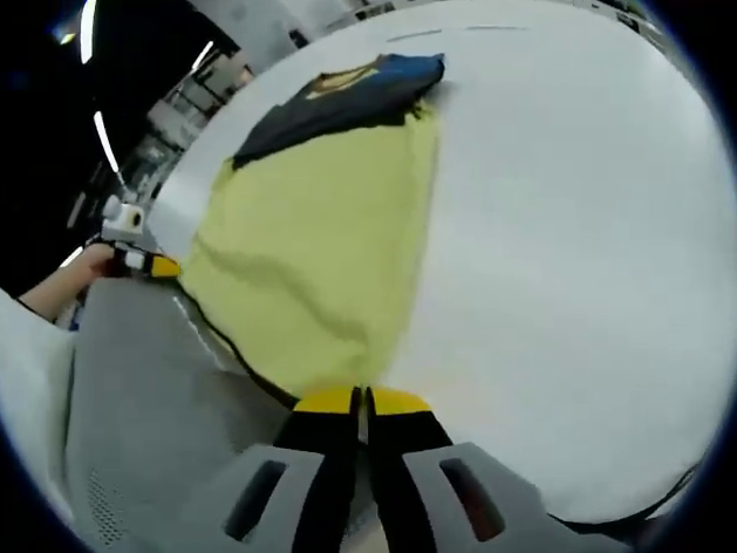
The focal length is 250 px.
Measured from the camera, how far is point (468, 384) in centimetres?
9.9

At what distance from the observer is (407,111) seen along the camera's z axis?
0.18 metres

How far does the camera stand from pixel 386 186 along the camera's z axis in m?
0.16

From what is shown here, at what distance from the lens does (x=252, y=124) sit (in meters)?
0.45

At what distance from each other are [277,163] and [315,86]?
0.20 metres

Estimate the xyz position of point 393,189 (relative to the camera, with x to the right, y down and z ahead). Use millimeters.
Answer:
(16, -57, 156)

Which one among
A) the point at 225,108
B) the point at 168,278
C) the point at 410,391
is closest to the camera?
the point at 410,391

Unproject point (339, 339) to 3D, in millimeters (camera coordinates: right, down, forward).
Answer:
(-17, 36, 139)

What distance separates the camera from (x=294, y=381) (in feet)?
0.45

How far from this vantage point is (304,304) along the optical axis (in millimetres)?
157

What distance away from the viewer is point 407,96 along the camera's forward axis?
177 mm

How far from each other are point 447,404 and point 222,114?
1632 mm

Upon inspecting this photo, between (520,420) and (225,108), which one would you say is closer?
(520,420)

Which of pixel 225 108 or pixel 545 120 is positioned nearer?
pixel 545 120

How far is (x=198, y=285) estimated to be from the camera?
25.1 centimetres

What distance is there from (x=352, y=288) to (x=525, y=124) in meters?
0.17

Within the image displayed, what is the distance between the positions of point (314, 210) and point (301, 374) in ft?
0.40

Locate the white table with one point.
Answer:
[578,219]
